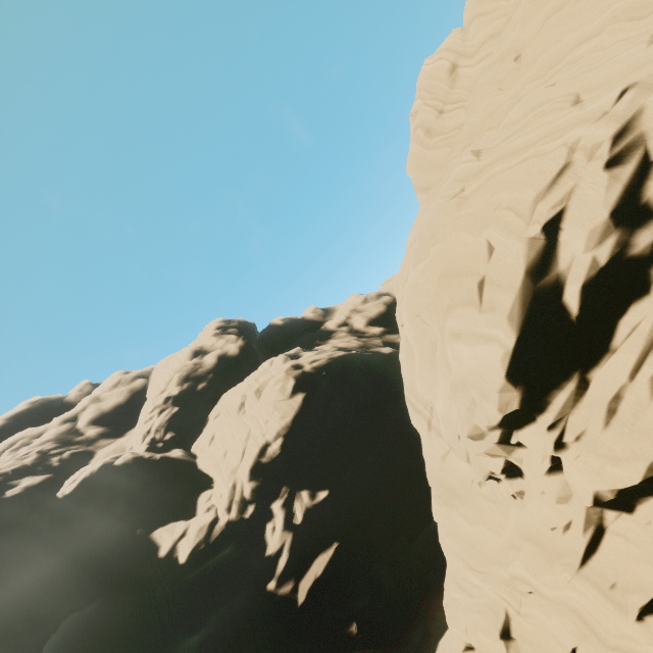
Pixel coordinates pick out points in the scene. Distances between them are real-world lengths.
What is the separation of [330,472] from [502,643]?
31827 millimetres

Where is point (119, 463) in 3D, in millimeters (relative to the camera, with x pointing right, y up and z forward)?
(-33875, -22500, 53531)

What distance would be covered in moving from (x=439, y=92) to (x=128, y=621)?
6151cm

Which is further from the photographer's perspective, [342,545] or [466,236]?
[342,545]

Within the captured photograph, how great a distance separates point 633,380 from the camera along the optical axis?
9.84m

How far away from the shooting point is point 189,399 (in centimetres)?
6500

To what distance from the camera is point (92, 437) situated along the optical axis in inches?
2714

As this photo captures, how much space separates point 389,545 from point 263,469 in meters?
19.2

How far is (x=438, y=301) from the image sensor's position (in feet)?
44.5

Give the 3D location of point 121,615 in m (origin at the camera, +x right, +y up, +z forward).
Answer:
(-24.16, -34.16, 38.56)

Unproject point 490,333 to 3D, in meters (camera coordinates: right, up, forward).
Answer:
(5.67, -0.23, 11.30)

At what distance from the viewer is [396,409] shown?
5544 cm

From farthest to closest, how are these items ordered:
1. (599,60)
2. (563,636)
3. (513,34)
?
1. (513,34)
2. (563,636)
3. (599,60)

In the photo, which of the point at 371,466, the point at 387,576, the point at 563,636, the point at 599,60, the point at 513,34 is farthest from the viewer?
the point at 371,466

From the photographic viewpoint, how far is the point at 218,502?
46.8m

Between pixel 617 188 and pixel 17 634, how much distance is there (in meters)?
71.8

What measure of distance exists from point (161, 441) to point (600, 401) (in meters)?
64.8

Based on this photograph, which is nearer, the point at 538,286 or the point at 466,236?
the point at 538,286

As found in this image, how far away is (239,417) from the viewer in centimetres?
5456

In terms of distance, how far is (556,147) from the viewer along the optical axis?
10.2 meters

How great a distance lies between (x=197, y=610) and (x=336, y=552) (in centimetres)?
1779

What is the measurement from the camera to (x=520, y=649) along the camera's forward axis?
14.8 m

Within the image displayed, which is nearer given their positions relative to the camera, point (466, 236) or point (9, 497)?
point (466, 236)
